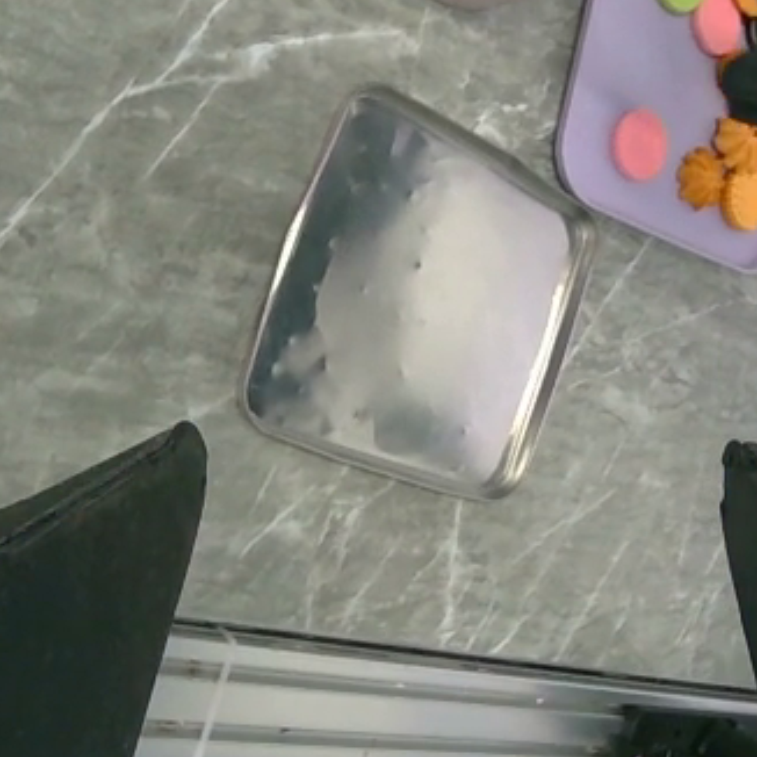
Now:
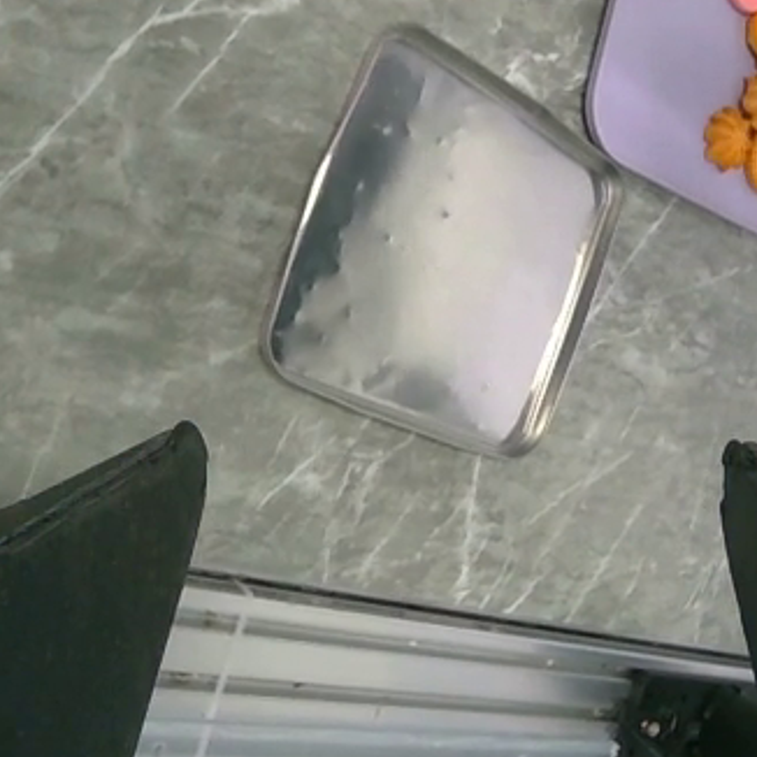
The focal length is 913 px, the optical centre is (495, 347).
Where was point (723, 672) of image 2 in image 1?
[718, 705]
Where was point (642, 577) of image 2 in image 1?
[630, 612]
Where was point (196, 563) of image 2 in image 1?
[182, 606]
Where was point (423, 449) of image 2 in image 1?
[403, 494]
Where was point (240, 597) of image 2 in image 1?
[224, 645]
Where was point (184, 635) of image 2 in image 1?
[169, 683]
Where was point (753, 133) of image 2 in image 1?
[726, 172]
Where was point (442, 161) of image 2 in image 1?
[414, 213]
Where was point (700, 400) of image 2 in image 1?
[683, 435]
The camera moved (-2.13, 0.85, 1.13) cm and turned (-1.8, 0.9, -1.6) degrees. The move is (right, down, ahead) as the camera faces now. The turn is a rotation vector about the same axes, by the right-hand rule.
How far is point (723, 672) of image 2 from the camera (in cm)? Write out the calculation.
Match in image 1: (718, 705)
Lens distortion: small
With the camera's turn undone = (718, 705) rotated by (1.8, -0.9, 1.6) degrees = (691, 677)
Disparity in x = 691 − 723 = -32 px
Pixels from centre = 691 − 495 = 196 px
Depth = (focal length × move right − pixels from centre × move ahead) / disparity = (913 × (-2.13) − 196 × 1.13) / (-32) = (-1944.69 − 221.48) / (-32) = -2166.17 / (-32) = 67.7 cm
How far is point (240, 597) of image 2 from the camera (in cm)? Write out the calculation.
Match in image 1: (224, 645)
Lens distortion: small
With the camera's turn undone = (224, 645) rotated by (1.8, -0.9, 1.6) degrees = (203, 607)
Disparity in x = 203 − 240 = -37 px
Pixels from centre = 203 − 495 = -292 px
Depth = (focal length × move right − pixels from centre × move ahead) / disparity = (913 × (-2.13) − (-292) × 1.13) / (-37) = (-1944.69 − (-329.96)) / (-37) = -1614.73 / (-37) = 43.6 cm
